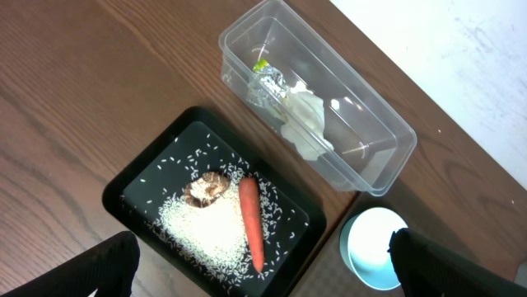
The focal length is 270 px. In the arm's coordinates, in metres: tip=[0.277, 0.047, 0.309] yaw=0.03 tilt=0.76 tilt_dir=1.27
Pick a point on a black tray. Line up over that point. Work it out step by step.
Black tray: pixel (198, 129)
Where the gripper would land: (199, 223)
Error right in the image ≈ -0.011 m
Error up in the image ≈ 0.141 m
Image right, in the arm's axes = (cos(yaw), sin(yaw)) = (cos(0.03), sin(0.03)) = (1.000, 0.030)
Image up, in the arm's axes = (-sin(yaw), cos(yaw)) = (-0.030, 1.000)
Move = error right × image right + error up × image up = -0.011 × (1.000, 0.030) + 0.141 × (-0.030, 1.000) = (-0.015, 0.141) m
Goal = tip + move = (0.277, 0.047) + (-0.015, 0.141) = (0.262, 0.188) m
Distance to move = √((-0.015)² + 0.141²) = 0.142 m
Already lined up (within 0.02 m)? 0.142 ≥ 0.02, so no
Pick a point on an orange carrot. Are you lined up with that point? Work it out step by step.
Orange carrot: pixel (249, 197)
Where the gripper would land: (199, 223)
Error right in the image ≈ 0.068 m
Error up in the image ≈ 0.037 m
Image right, in the arm's axes = (cos(yaw), sin(yaw)) = (cos(0.03), sin(0.03)) = (1.000, 0.030)
Image up, in the arm's axes = (-sin(yaw), cos(yaw)) = (-0.030, 1.000)
Move = error right × image right + error up × image up = 0.068 × (1.000, 0.030) + 0.037 × (-0.030, 1.000) = (0.067, 0.039) m
Goal = tip + move = (0.277, 0.047) + (0.067, 0.039) = (0.344, 0.086) m
Distance to move = √(0.067² + 0.039²) = 0.078 m
Lined up (within 0.02 m)? 0.078 ≥ 0.02, so no
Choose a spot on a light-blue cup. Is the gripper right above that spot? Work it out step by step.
Light-blue cup: pixel (368, 229)
Where the gripper would land: (199, 223)
Error right in the image ≈ 0.279 m
Error up in the image ≈ -0.008 m
Image right, in the arm's axes = (cos(yaw), sin(yaw)) = (cos(0.03), sin(0.03)) = (1.000, 0.030)
Image up, in the arm's axes = (-sin(yaw), cos(yaw)) = (-0.030, 1.000)
Move = error right × image right + error up × image up = 0.279 × (1.000, 0.030) + (-0.008) × (-0.030, 1.000) = (0.279, 0.000) m
Goal = tip + move = (0.277, 0.047) + (0.279, 0.000) = (0.556, 0.047) m
Distance to move = √(0.279² + 0.000²) = 0.279 m
Lined up (within 0.02 m)? 0.279 ≥ 0.02, so no
